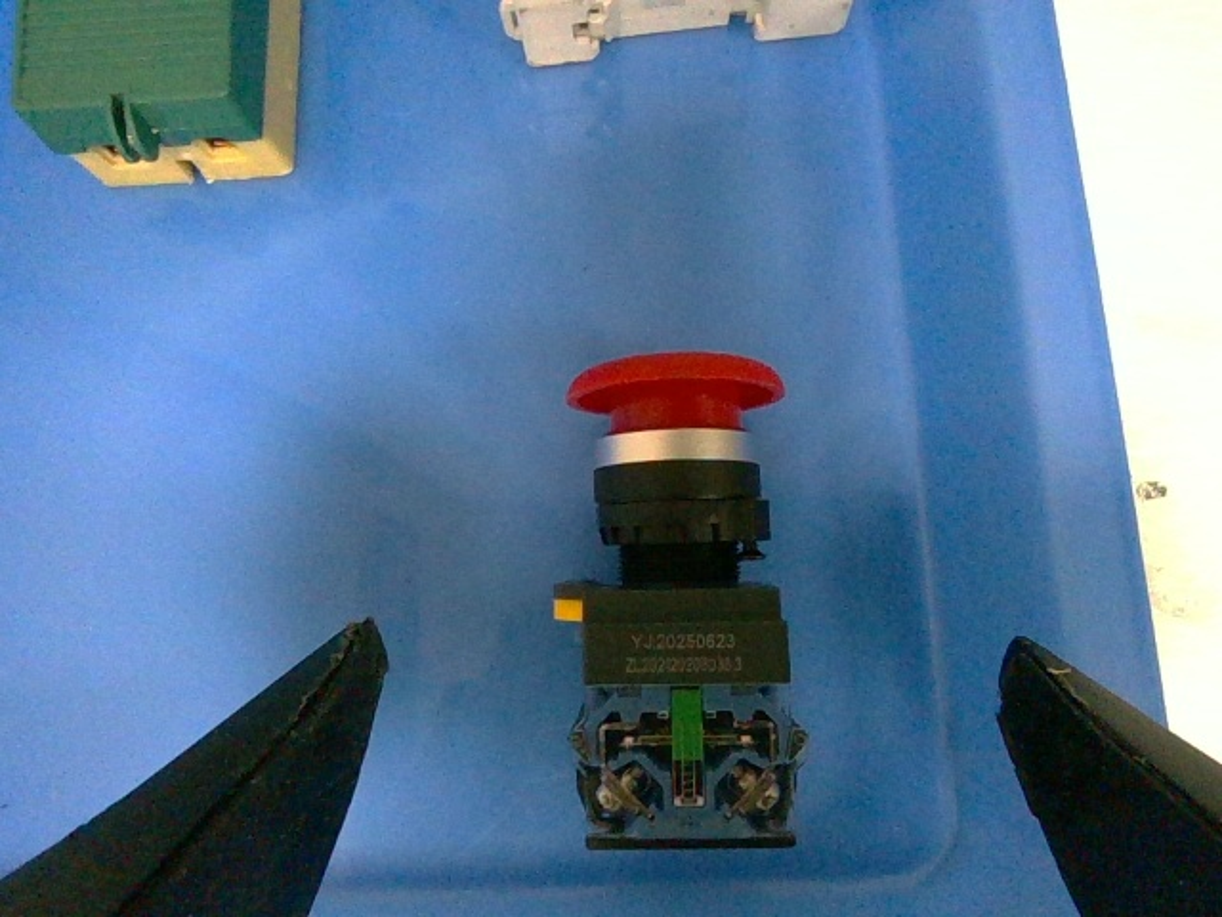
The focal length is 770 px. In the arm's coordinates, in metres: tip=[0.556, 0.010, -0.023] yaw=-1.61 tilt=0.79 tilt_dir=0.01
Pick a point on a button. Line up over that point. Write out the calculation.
Button: at (673, 633)
Spot straight below the gripper: (671, 636)
Gap right in the image ≈ 0.000 m
Gap up in the image ≈ 0.000 m
Image right, in the arm's axes = (cos(yaw), sin(yaw)) = (cos(-1.61), sin(-1.61)) = (-0.039, -0.999)
Image up, in the arm's axes = (-sin(yaw), cos(yaw)) = (0.999, -0.039)
Move = gap right × image right + gap up × image up = 0.000 × (-0.039, -0.999) + 0.000 × (0.999, -0.039) = (0.000, 0.000) m
Target = tip + move = (0.556, 0.010) + (0.000, 0.000) = (0.556, 0.010) m
Length of the move = √(0.000² + 0.000²) = 0.000 m
Lined up already (within 0.02 m)? 0.000 < 0.02, so yes
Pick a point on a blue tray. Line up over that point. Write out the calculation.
Blue tray: at (384, 480)
Spot straight below the gripper: (671, 636)
Gap right in the image ≈ -0.057 m
Gap up in the image ≈ 0.032 m
Image right, in the arm's axes = (cos(yaw), sin(yaw)) = (cos(-1.61), sin(-1.61)) = (-0.039, -0.999)
Image up, in the arm's axes = (-sin(yaw), cos(yaw)) = (0.999, -0.039)
Move = gap right × image right + gap up × image up = -0.057 × (-0.039, -0.999) + 0.032 × (0.999, -0.039) = (0.034, 0.056) m
Target = tip + move = (0.556, 0.010) + (0.034, 0.056) = (0.590, 0.066) m
Length of the move = √(0.034² + 0.056²) = 0.066 m
Lined up already (within 0.02 m)? 0.066 ≥ 0.02, so no
